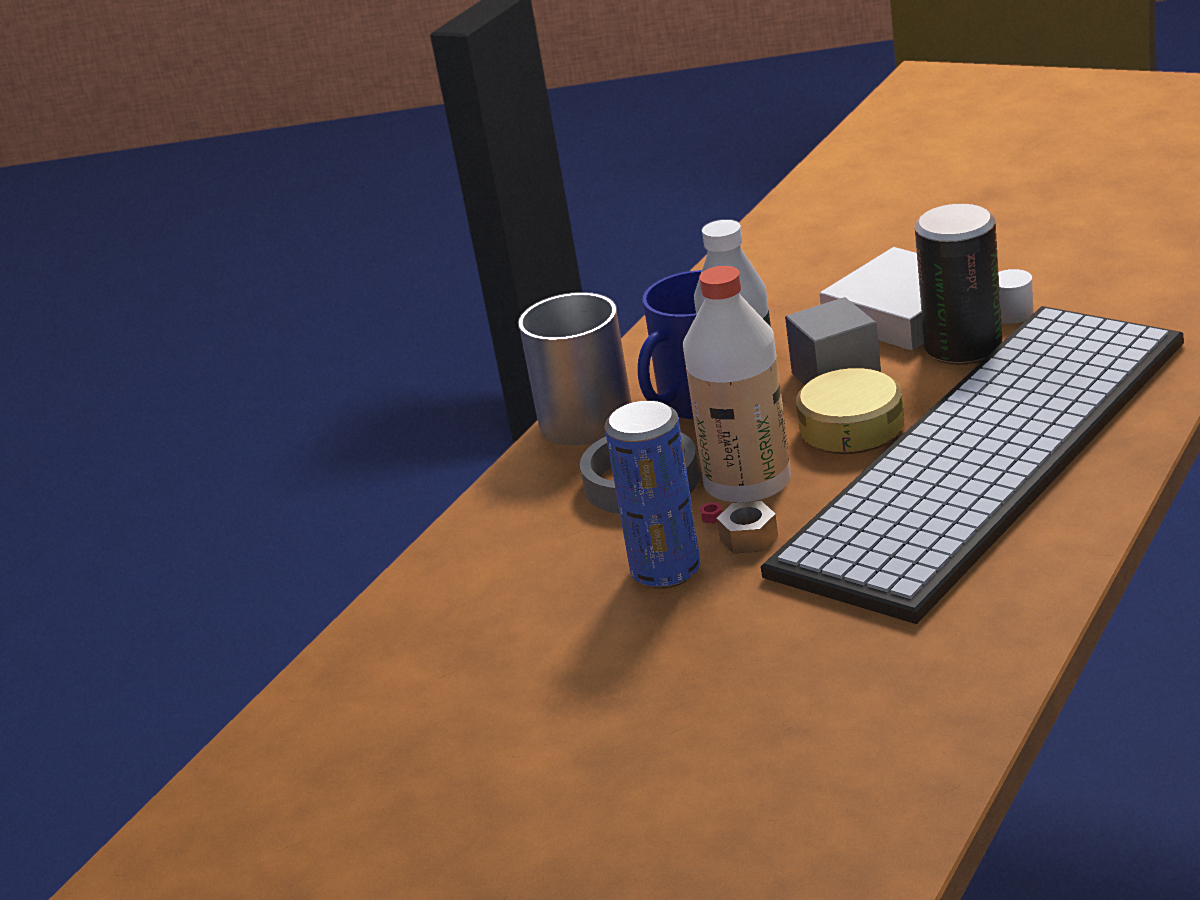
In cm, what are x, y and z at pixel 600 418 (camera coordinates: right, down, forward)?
(0.0, -2.6, 166.3)

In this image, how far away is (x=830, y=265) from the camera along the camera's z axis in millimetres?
1891

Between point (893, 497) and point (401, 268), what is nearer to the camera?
point (893, 497)

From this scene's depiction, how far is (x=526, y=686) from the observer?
4.585 feet

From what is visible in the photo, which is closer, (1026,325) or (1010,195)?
(1026,325)

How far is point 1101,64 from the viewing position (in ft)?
11.010

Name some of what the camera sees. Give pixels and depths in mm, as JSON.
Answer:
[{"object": "can", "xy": [653, 493], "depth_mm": 1428}, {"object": "bottle", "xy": [735, 394], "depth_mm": 1509}]

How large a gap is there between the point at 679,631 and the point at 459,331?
2.401 meters

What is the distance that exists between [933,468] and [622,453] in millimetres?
264

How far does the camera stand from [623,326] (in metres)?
3.692

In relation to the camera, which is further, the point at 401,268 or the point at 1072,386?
the point at 401,268

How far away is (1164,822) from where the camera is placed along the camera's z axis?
2.370m

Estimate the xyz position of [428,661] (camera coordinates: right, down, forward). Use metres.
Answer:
(-0.123, 0.152, 1.441)

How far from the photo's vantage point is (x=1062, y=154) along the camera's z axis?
2026mm

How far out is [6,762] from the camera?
9.272 ft

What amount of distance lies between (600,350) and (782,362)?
0.625 feet

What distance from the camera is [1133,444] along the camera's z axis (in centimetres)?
154.4

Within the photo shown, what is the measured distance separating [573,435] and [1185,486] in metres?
1.573
